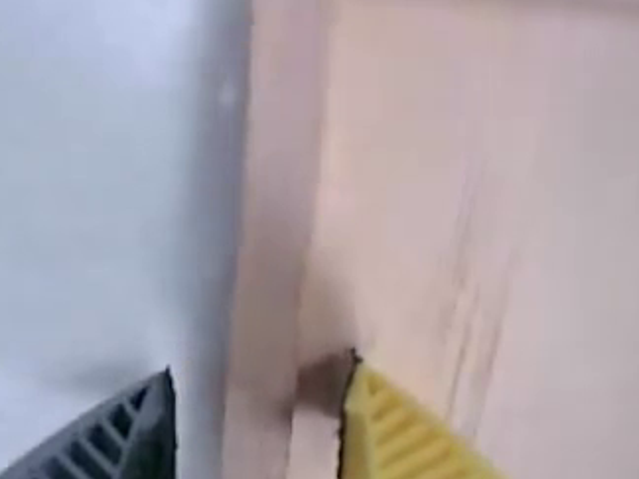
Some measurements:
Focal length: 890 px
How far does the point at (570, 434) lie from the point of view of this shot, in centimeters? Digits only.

12.9

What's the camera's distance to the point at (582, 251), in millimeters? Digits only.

119

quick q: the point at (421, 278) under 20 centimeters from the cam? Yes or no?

yes

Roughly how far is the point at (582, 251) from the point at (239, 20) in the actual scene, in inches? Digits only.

2.1

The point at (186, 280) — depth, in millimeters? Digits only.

114

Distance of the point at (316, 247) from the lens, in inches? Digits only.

4.6

